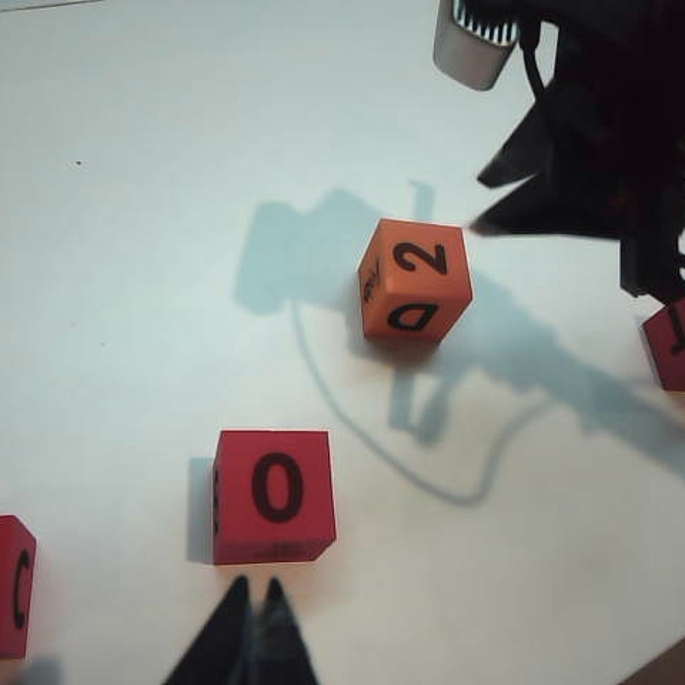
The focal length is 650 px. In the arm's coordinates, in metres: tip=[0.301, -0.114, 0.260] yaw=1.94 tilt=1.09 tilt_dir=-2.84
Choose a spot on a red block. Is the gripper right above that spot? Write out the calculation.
Red block: pixel (273, 514)
Where the gripper would land: below the image
Error right in the image ~ 0.013 m
Error up in the image ~ 0.072 m
Image right, in the arm's axes = (cos(yaw), sin(yaw)) = (cos(1.94), sin(1.94)) = (-0.361, 0.933)
Image up, in the arm's axes = (-sin(yaw), cos(yaw)) = (-0.933, -0.361)
Move = error right * image right + error up * image up = 0.013 * (-0.361, 0.933) + 0.072 * (-0.933, -0.361) = (-0.072, -0.014) m
New position = tip + move = (0.301, -0.114) + (-0.072, -0.014) = (0.229, -0.128) m
Length of the move = sqrt((-0.072)**2 + (-0.014)**2) = 0.073 m
Lined up (within 0.02 m)? 0.073 >= 0.02, so no
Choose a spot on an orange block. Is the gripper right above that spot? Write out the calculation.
Orange block: pixel (413, 271)
Where the gripper would land: below the image
Error right in the image ~ 0.081 m
Error up in the image ~ 0.213 m
Image right, in the arm's axes = (cos(yaw), sin(yaw)) = (cos(1.94), sin(1.94)) = (-0.361, 0.933)
Image up, in the arm's axes = (-sin(yaw), cos(yaw)) = (-0.933, -0.361)
Move = error right * image right + error up * image up = 0.081 * (-0.361, 0.933) + 0.213 * (-0.933, -0.361) = (-0.228, -0.001) m
New position = tip + move = (0.301, -0.114) + (-0.228, -0.001) = (0.073, -0.115) m
Length of the move = sqrt((-0.228)**2 + (-0.001)**2) = 0.228 m
Lined up (within 0.02 m)? 0.228 >= 0.02, so no
